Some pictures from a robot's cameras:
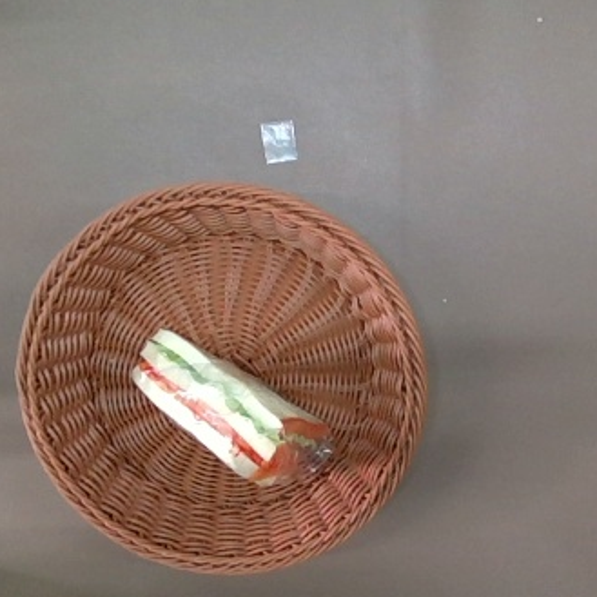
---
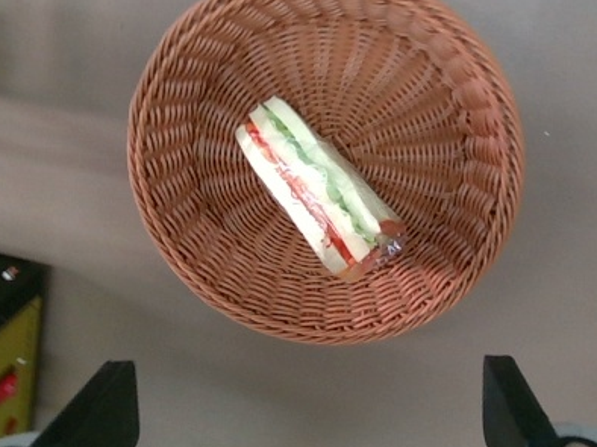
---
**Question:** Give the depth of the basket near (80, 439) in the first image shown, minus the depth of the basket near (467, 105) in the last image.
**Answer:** 93 mm

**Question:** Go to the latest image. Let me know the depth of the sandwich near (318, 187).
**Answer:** 405 mm

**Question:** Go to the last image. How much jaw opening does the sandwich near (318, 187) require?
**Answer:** 54 mm

